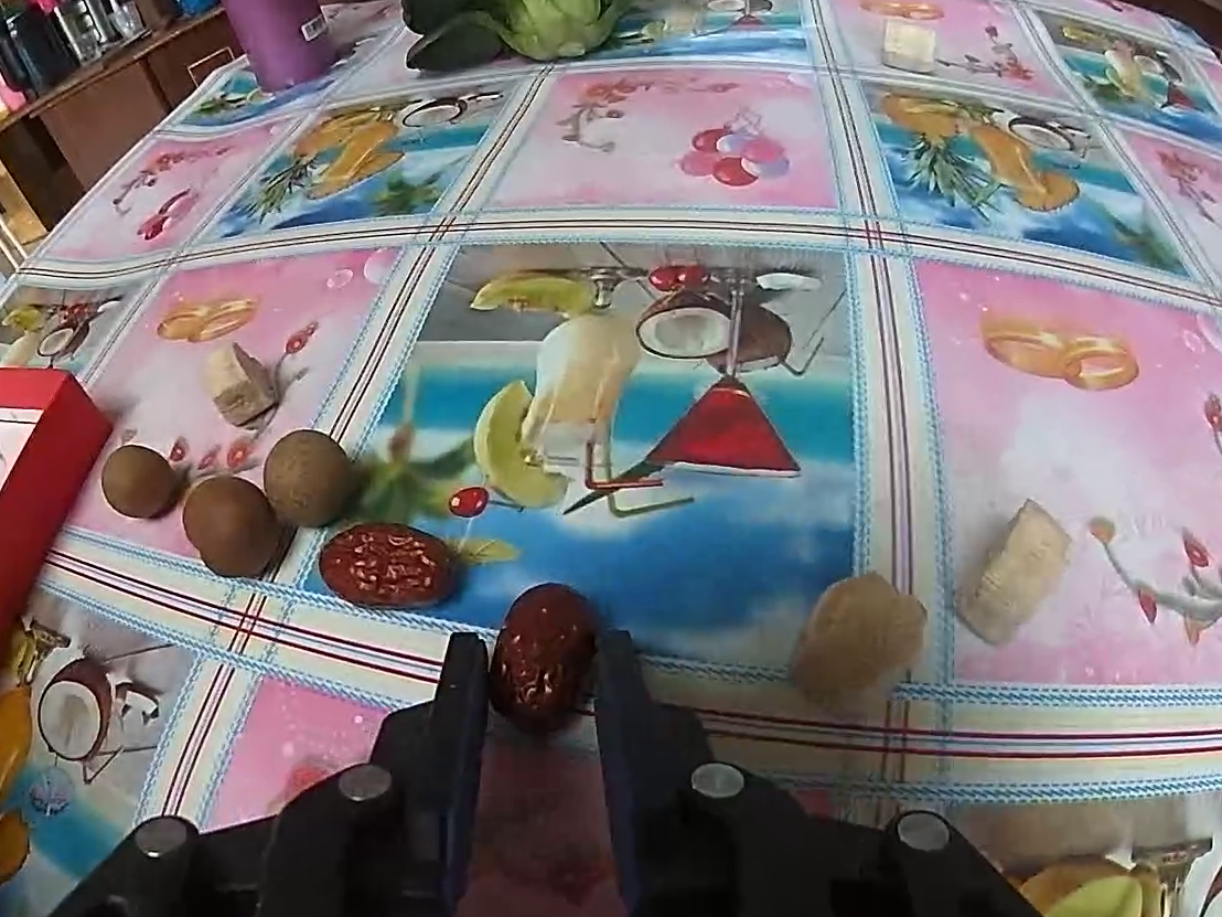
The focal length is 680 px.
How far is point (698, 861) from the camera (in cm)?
6.9
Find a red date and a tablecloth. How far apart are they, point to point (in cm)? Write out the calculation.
Red date: at (543, 659), depth ≈ 11.9 cm
Tablecloth: at (1100, 446), depth ≈ 13.0 cm
Difference across the image ≈ 14.8 cm
Depth difference = 13.0 - 11.9 = 1.1 cm
Distance = √(difference across the image² + depth difference²) = √(14.8² + 1.1²) = 14.8 cm
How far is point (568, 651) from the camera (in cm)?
12.0
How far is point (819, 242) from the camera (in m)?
0.189
